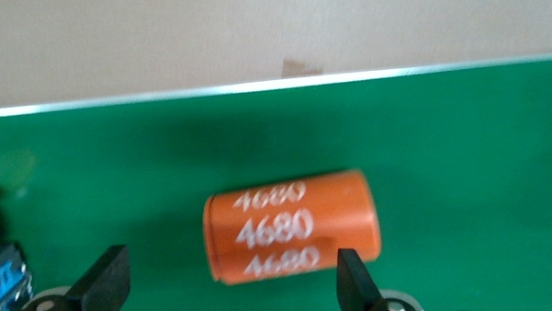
Depth-wise, along the approach, the orange cylinder at x=281, y=229 lies in front of the fingers by 0.8 cm.
Aiming the tool tip at the orange cylinder at x=281, y=229 without moving forward requires 2.1 cm to the right and 1.0 cm up.
To line up on the green tray at x=451, y=146, the camera view shows the gripper should go up.
To reach the green tray at x=451, y=146, the hand has to go right.
